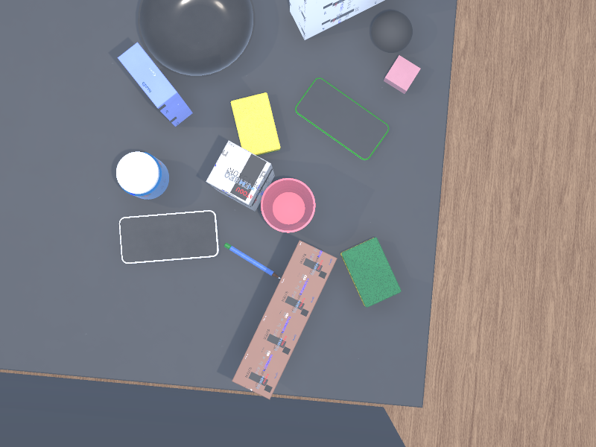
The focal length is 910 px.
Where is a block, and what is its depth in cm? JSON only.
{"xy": [401, 74], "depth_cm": 146.3}
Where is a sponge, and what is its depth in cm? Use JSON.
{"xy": [370, 272], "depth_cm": 144.2}
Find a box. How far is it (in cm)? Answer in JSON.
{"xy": [155, 84], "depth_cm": 130.0}
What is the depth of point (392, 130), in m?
1.487
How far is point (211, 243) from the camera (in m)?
1.473
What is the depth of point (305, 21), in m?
1.374
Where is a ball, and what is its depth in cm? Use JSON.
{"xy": [391, 31], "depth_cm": 142.7}
